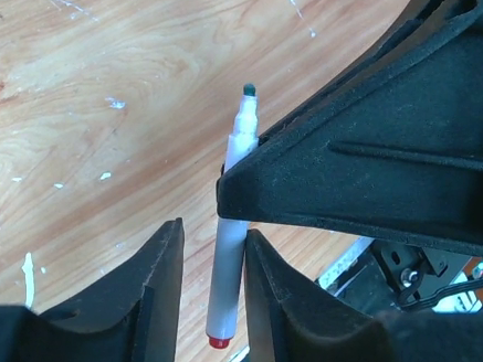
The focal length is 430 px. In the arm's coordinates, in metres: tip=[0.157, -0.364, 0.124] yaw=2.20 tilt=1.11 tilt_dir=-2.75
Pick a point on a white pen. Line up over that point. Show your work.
White pen: pixel (224, 288)
Where the gripper would land: (211, 235)
Gap right in the picture ≈ 0.002 m
Gap up in the picture ≈ -0.018 m
Picture right, in the arm's axes = (cos(yaw), sin(yaw)) = (cos(2.20), sin(2.20)) = (-0.589, 0.808)
Picture up, in the arm's axes = (-sin(yaw), cos(yaw)) = (-0.808, -0.589)
Move = gap right × picture right + gap up × picture up = 0.002 × (-0.589, 0.808) + (-0.018) × (-0.808, -0.589) = (0.013, 0.012) m
Goal = tip + move = (0.157, -0.364) + (0.013, 0.012) = (0.170, -0.352) m
Distance to move = √(0.013² + 0.012²) = 0.018 m
Lined up before the move (within 0.02 m)? 0.018 < 0.02, so yes
